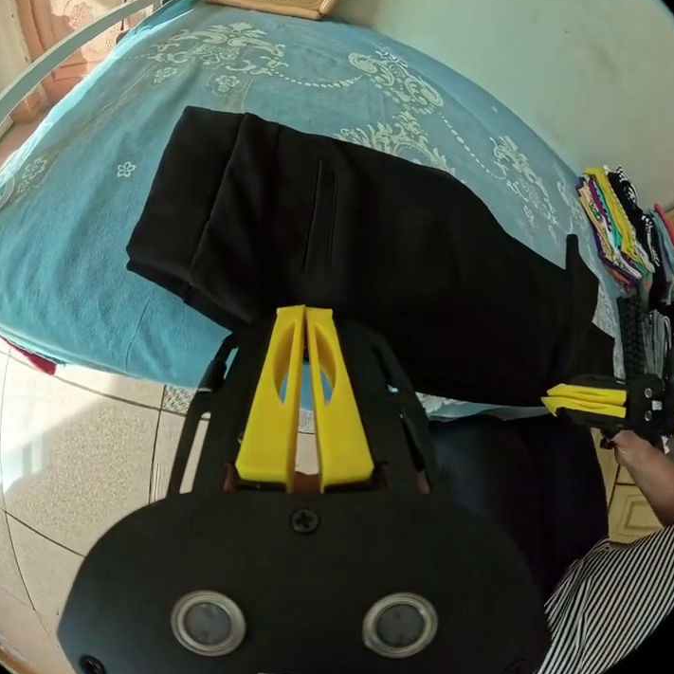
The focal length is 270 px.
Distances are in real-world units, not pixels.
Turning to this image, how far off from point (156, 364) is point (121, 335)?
66mm

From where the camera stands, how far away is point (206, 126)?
0.947ft

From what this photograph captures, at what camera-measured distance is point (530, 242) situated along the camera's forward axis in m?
0.690

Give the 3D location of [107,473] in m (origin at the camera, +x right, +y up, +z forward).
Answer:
(-1.068, -0.683, 0.870)

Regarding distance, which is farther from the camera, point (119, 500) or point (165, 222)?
point (119, 500)

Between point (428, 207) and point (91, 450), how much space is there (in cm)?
161.2

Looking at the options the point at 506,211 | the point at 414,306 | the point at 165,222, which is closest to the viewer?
the point at 165,222

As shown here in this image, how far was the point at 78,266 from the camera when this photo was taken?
0.264 meters

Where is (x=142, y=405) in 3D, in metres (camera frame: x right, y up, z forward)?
(-0.890, -0.333, 1.005)

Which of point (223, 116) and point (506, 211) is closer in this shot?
point (223, 116)

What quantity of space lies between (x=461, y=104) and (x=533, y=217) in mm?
536

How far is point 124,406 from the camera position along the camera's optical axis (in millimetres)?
970

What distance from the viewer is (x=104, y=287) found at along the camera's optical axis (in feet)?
0.917

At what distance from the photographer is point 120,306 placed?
288 millimetres

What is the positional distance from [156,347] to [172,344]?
2.3 cm

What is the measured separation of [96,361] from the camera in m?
0.286

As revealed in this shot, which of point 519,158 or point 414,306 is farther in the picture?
point 519,158

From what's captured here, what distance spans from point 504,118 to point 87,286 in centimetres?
172.7

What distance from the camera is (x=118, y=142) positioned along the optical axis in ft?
0.984

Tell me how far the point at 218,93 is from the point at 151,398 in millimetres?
1208

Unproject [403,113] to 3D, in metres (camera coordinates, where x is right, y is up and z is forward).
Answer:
(0.212, 0.634, 0.593)

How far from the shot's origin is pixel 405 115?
1.946ft

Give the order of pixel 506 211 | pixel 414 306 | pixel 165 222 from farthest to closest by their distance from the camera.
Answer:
pixel 506 211 → pixel 414 306 → pixel 165 222
